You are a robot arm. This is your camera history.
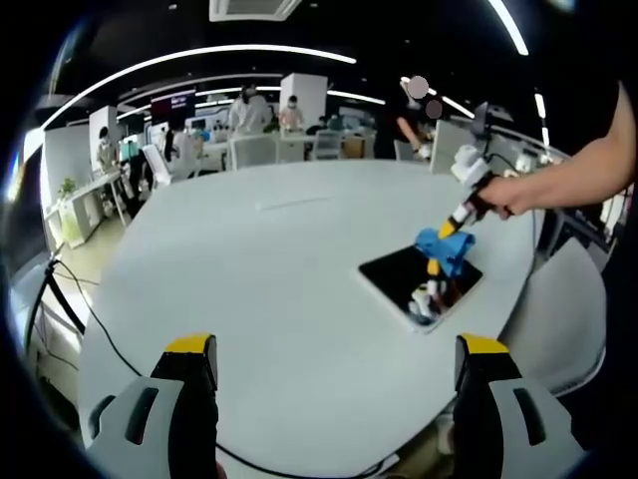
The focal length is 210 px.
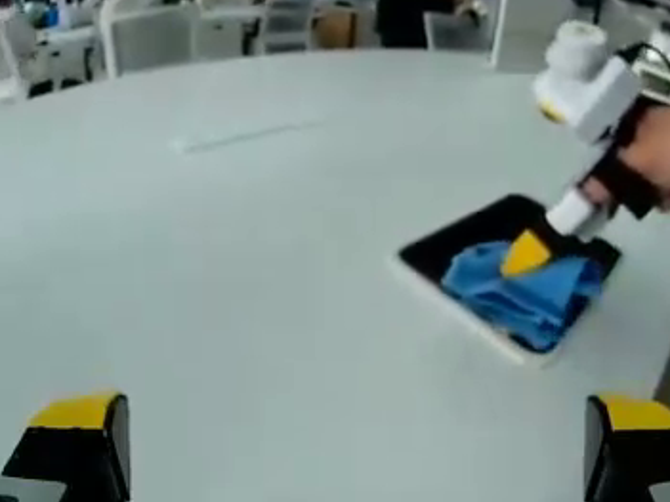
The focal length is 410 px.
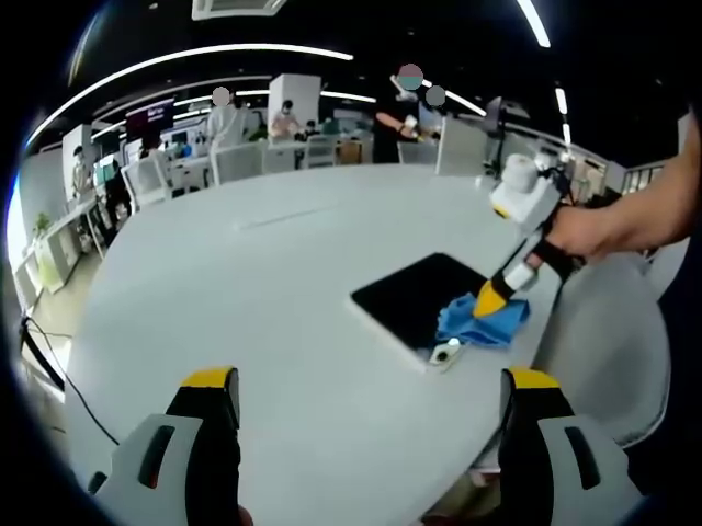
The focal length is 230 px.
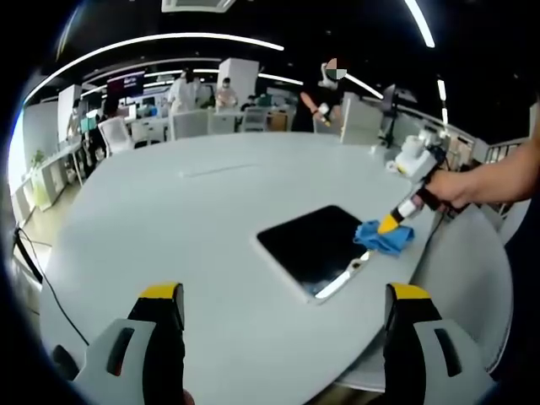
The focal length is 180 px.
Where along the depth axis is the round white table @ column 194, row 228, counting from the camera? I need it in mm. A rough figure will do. Approximately 315 millimeters
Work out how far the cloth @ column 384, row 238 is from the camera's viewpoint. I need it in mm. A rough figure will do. Approximately 307 millimeters
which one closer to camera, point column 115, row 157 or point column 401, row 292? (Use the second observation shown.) Point column 401, row 292
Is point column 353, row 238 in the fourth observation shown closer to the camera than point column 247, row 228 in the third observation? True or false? True
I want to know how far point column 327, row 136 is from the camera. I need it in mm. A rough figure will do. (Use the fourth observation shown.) Approximately 1482 millimeters
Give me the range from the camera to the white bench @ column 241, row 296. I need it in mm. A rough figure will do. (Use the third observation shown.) Approximately 312 millimeters
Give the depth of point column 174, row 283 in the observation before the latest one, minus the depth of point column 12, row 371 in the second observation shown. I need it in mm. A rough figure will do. 96 millimeters
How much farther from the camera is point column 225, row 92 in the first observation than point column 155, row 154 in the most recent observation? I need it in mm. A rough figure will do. 3323 millimeters
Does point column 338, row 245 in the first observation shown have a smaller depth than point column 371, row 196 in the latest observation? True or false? True
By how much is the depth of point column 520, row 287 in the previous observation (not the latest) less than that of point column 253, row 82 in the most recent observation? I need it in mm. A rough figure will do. 4223 millimeters
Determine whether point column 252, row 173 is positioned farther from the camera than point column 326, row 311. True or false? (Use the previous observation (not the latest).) True
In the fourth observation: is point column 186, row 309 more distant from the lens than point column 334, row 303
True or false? False
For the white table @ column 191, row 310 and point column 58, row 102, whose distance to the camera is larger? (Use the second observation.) Point column 58, row 102
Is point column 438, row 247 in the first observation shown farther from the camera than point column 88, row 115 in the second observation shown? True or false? False
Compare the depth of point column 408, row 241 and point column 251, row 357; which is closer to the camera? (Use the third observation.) Point column 251, row 357
